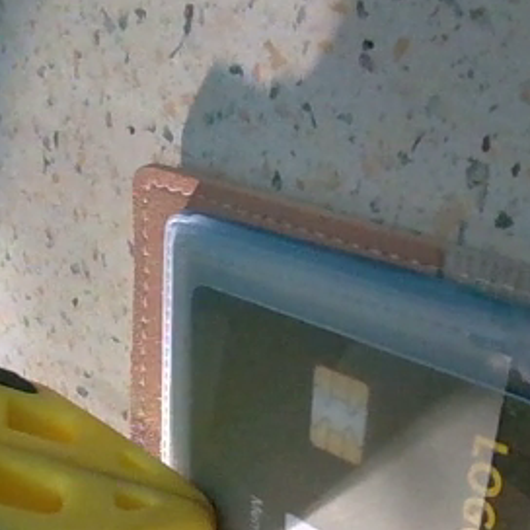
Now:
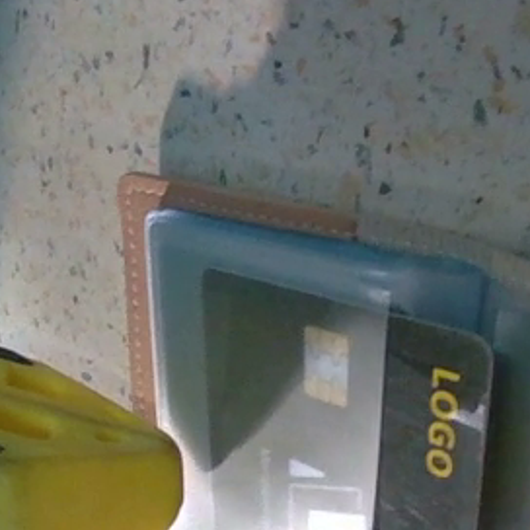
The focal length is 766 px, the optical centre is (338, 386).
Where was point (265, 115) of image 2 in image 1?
[344, 109]
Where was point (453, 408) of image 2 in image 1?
moved
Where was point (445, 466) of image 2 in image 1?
moved
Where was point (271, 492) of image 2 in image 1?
moved
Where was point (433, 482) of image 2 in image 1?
moved
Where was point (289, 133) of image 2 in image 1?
[374, 134]
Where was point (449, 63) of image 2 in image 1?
out of view
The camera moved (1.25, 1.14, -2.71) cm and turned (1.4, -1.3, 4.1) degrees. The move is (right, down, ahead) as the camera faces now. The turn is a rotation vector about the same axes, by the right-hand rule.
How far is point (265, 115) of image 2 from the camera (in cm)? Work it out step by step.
In image 1: (344, 109)
Lens distortion: small
Corrected for the turn = (344, 109) rotated by (-1.4, 1.3, -4.1) degrees = (342, 130)
Parallax in x = 342 - 265 = 77 px
Pixels from centre = 342 - 338 = 4 px
Depth = (focal length * move right - pixels from centre * move ahead) / parallax = (766 * 1.25 - 4 * (-2.71)) / 77 = (957.5 - (-10.84)) / 77 = 968.34 / 77 = 12.6 cm
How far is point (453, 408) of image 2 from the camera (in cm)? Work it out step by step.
In image 1: it moved, so can't triangulate
Depth by eye ~ 10.2 cm
